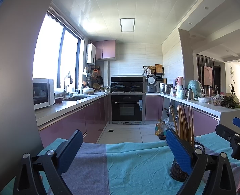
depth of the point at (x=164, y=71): 269.5 centimeters
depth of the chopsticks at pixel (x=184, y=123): 24.8 centimeters
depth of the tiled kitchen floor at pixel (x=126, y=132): 206.5 centimeters
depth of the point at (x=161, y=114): 227.1 centimeters
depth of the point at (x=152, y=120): 242.7 centimeters
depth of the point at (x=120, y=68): 288.5 centimeters
